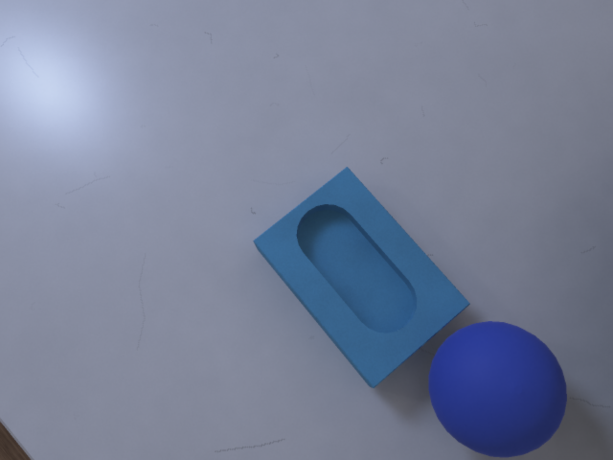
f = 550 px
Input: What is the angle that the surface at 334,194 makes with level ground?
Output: ~0 deg
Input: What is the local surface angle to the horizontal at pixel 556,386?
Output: ~39 deg
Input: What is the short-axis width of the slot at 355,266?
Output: ~3.0cm
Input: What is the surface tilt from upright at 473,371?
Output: ~53 deg
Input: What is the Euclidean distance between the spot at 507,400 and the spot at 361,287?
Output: ~8.4cm
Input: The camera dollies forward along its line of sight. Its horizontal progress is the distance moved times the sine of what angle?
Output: ~14 deg
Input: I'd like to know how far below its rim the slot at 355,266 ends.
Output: ~1.0cm
